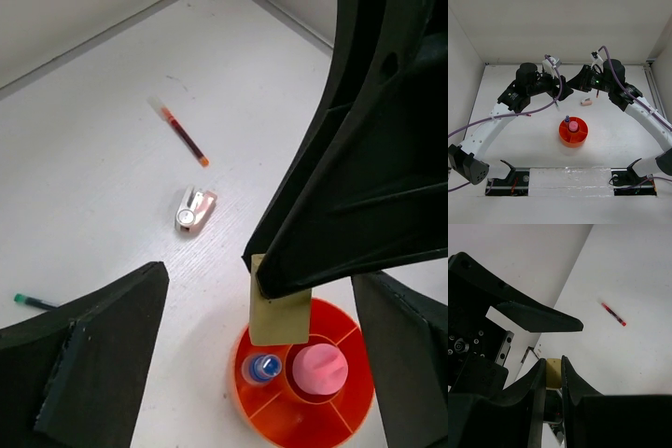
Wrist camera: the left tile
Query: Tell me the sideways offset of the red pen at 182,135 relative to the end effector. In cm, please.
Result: For the red pen at 182,135: 12.8 centimeters left.
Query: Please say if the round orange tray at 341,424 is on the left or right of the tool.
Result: It's right for the round orange tray at 341,424.
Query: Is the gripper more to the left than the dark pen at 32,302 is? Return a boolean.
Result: False
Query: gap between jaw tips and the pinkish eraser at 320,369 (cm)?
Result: That's about 18.9 centimeters.
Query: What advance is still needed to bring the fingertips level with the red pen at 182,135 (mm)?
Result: 368 millimeters more.
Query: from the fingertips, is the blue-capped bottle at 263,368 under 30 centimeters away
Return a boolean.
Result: True
